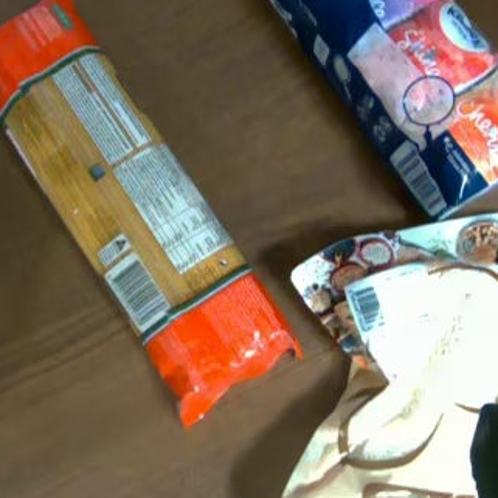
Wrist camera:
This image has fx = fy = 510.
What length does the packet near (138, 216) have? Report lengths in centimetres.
Approximately 28.2 cm.

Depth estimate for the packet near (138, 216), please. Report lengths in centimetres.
Around 31.5 cm.

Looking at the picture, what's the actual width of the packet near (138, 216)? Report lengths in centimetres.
It's about 8.3 cm across.

